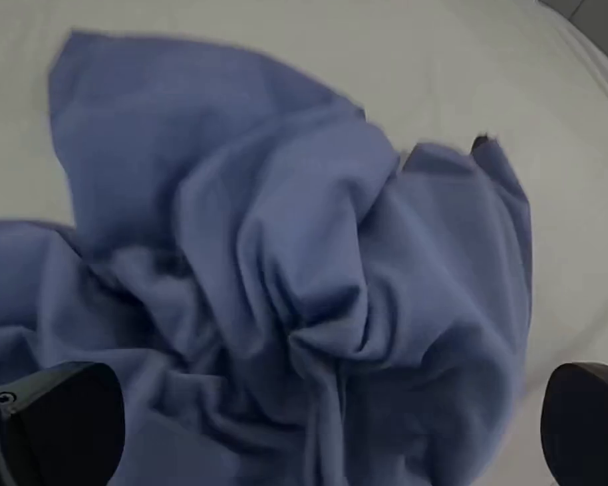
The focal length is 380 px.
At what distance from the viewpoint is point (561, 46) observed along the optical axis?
20.25 inches

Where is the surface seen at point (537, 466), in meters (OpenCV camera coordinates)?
(0.141, 0.148, 0.185)

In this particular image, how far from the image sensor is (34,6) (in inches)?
8.56

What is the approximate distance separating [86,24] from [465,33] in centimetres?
43.7

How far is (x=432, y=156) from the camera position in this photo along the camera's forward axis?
20.1cm

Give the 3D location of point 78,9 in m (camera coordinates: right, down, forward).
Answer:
(-0.188, -0.179, 0.232)

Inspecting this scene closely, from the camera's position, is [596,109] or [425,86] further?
[596,109]

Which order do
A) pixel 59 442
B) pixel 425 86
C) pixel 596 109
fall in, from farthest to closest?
pixel 596 109 > pixel 425 86 > pixel 59 442

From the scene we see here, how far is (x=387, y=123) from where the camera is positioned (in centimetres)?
27.6

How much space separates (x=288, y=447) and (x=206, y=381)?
41 mm

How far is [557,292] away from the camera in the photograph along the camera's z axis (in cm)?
25.0

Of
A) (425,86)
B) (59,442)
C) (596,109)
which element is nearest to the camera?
(59,442)

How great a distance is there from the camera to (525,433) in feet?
0.636

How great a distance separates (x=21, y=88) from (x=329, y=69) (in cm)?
23.3

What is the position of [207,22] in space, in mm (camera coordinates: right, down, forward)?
(-82, -177, 267)

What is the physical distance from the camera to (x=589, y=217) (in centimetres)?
30.9

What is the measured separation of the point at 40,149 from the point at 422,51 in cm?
35.6

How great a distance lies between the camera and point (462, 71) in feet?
1.166

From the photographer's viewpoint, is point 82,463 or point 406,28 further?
point 406,28

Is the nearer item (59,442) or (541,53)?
(59,442)

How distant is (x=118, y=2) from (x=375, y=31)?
9.85 inches

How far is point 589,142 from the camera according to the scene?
38.5 cm

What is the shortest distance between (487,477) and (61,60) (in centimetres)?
36.8
